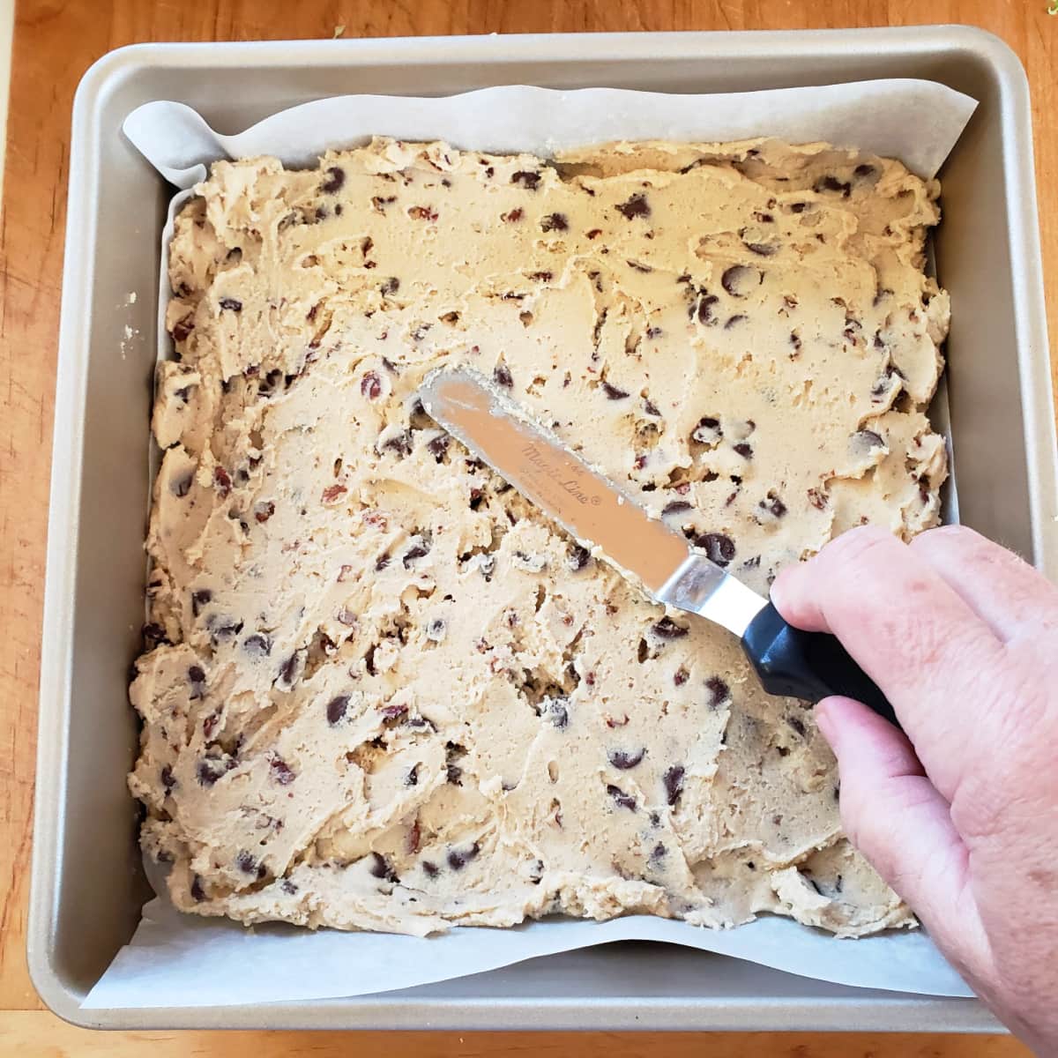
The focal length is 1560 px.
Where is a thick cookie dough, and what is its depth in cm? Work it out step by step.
Position in the image: (454, 597)
Endpoints: (257, 920), (765, 146)
Span in pixels = √((765 - 257)² + (920 - 146)²) = 926 px
Actual span ≈ 25.2 cm
Distance from the camera = focal length · actual span / span in pixels = 1560 · 25.2 / 926 = 42.5 cm
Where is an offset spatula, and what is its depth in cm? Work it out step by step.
Position in the image: (639, 541)
Endpoints: (428, 381), (893, 719)
Span in pixels = √((893 - 428)² + (719 - 381)²) = 575 px
Actual span ≈ 15.2 cm
Distance from the camera = focal length · actual span / span in pixels = 1560 · 15.2 / 575 = 41.2 cm
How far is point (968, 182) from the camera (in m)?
0.42
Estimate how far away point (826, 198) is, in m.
0.44
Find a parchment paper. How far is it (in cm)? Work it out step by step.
Position in the image: (540, 131)
Endpoints: (419, 982), (603, 93)
Span in pixels = √((603 - 419)² + (982 - 93)²) = 908 px
Actual span ≈ 24.1 cm
Distance from the camera = focal length · actual span / span in pixels = 1560 · 24.1 / 908 = 41.4 cm
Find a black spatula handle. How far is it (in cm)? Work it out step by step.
Position in the image: (808, 663)
Endpoints: (746, 631), (898, 724)
Span in pixels = √((898 - 746)² + (724 - 631)²) = 178 px
Actual span ≈ 4.3 cm
Distance from the camera = focal length · actual span / span in pixels = 1560 · 4.3 / 178 = 37.7 cm
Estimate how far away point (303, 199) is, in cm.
44.0
